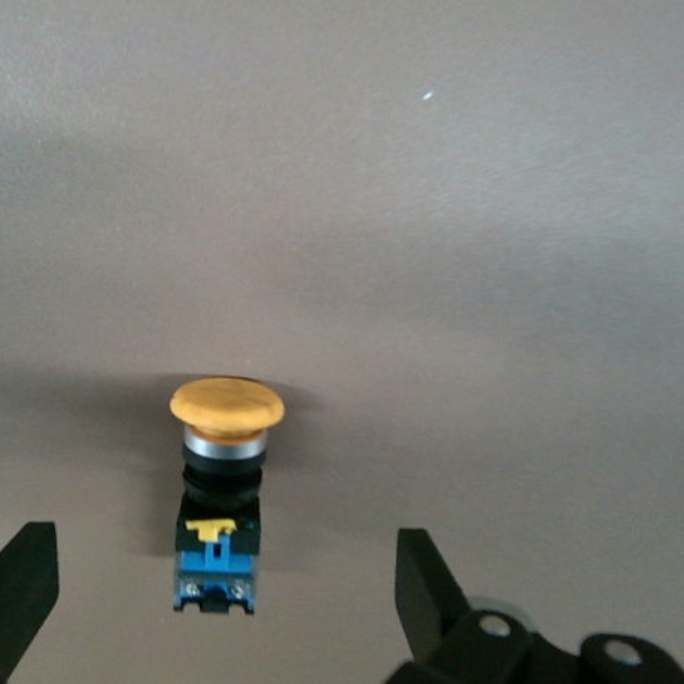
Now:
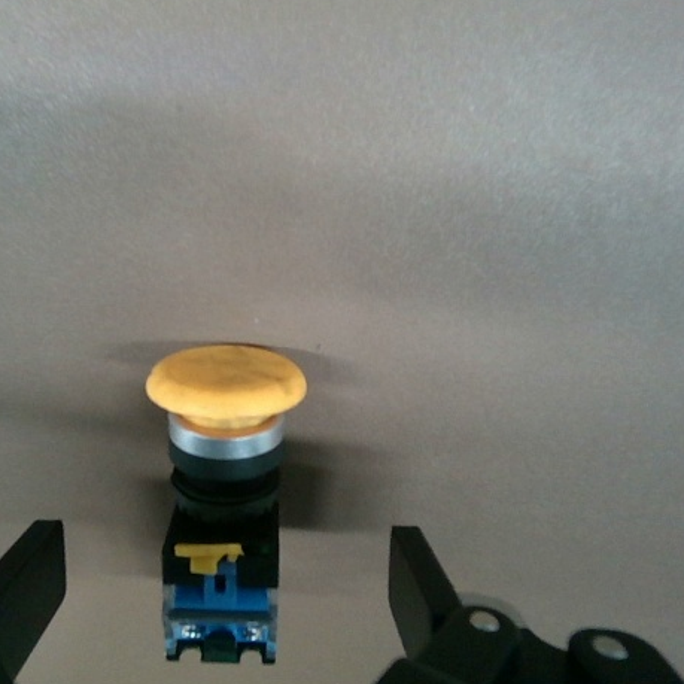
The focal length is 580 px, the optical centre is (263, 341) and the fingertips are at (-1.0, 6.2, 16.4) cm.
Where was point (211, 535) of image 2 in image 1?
[211, 514]
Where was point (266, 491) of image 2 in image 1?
[254, 482]
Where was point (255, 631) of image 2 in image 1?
[240, 589]
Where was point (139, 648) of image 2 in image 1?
[147, 602]
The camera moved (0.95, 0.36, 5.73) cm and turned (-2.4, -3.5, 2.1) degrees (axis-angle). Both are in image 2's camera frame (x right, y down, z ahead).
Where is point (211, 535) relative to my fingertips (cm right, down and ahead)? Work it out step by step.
In image 1: (211, 514)
Lens distortion: small
With the camera's turn undone = (211, 514) rotated by (2.4, 3.5, -2.1) degrees = (253, 488)
Shift in y = 488 - 535 = -47 px
Pixels from centre = 488 - 341 = 147 px
Depth = (focal length * move down - pixels from centre * move ahead) / shift = (580 * 0.36 - 147 * 5.73) / (-47) = (208.8 - 842.31) / (-47) = -633.51 / (-47) = 13.5 cm
Right of the camera = (x - centre x) * depth / focal length = (211 - 263) * 13.5 / 580 = -1.2 cm
Down from the camera = (y - centre y) * depth / focal length = (535 - 341) * 13.5 / 580 = 4.5 cm
Offset = (right, down, depth) - fingertips = (-1.2, 4.5, 13.5) - (-1.0, 6.2, 16.4) = (-0.2, -1.7, -2.9) cm
Between the fingers? no
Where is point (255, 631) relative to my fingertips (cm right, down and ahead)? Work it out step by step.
In image 1: (240, 589)
Lens distortion: small
With the camera's turn undone = (240, 589) rotated by (2.4, 3.5, -2.1) degrees = (284, 561)
Shift in y = 561 - 631 = -70 px
Pixels from centre = 561 - 341 = 220 px
Depth = (focal length * move down - pixels from centre * move ahead) / shift = (580 * 0.36 - 220 * 5.73) / (-70) = (208.8 - 1260.6) / (-70) = -1051.8 / (-70) = 15.0 cm
Right of the camera = (x - centre x) * depth / focal length = (255 - 263) * 15.0 / 580 = -0.2 cm
Down from the camera = (y - centre y) * depth / focal length = (631 - 341) * 15.0 / 580 = 7.5 cm
Offset = (right, down, depth) - fingertips = (-0.2, 7.5, 15.0) - (-1.0, 6.2, 16.4) = (0.8, 1.3, -1.4) cm
Between the fingers? maybe
